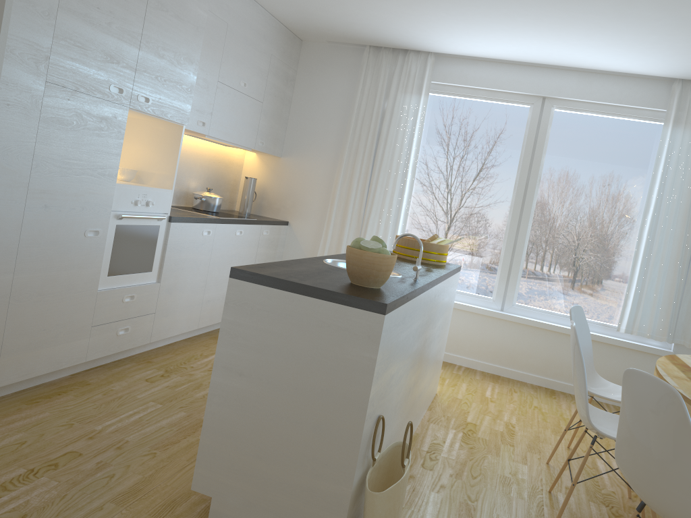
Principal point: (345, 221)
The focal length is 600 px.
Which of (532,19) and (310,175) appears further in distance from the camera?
(310,175)

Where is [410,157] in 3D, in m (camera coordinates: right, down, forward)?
(0.59, -0.58, 5.41)

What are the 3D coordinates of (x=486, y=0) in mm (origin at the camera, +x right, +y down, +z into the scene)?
(912, -1433, 3871)

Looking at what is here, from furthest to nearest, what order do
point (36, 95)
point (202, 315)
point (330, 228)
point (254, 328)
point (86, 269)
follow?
1. point (330, 228)
2. point (202, 315)
3. point (86, 269)
4. point (36, 95)
5. point (254, 328)

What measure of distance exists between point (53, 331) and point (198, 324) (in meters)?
1.50

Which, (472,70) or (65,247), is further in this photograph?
(472,70)

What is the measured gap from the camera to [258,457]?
2152 mm

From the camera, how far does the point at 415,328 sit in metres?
2.74

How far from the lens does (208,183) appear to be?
540 cm

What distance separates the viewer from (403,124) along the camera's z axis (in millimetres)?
5427

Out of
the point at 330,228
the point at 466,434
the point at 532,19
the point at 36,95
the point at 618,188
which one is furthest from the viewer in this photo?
the point at 330,228

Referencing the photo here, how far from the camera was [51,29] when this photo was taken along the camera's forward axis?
2.71 meters

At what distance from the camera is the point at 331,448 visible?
2.07m

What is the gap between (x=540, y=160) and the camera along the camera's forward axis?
5.21 m

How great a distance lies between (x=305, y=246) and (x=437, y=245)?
2.04 metres

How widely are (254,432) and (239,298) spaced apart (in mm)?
486

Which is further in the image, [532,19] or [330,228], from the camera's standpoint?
[330,228]

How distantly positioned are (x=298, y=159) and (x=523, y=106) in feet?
7.02

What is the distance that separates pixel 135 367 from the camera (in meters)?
3.71

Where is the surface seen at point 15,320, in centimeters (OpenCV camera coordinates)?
(-156, 47, 283)

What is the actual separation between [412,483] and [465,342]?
2588mm

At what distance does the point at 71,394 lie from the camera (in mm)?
3134

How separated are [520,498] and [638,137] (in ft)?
11.0
